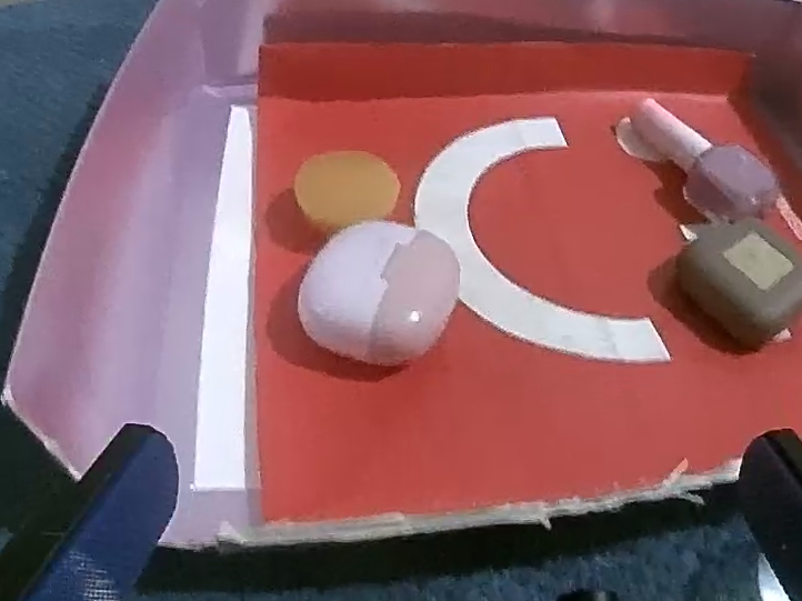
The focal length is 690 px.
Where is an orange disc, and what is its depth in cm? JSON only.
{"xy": [347, 188], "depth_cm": 24.6}
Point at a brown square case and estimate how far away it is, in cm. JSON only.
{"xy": [750, 286], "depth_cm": 22.8}
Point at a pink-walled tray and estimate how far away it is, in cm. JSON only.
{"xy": [94, 241], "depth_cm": 16.6}
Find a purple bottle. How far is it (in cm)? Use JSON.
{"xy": [728, 180], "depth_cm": 27.3}
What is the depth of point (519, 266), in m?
0.250
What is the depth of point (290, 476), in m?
0.178
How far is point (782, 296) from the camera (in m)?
0.227
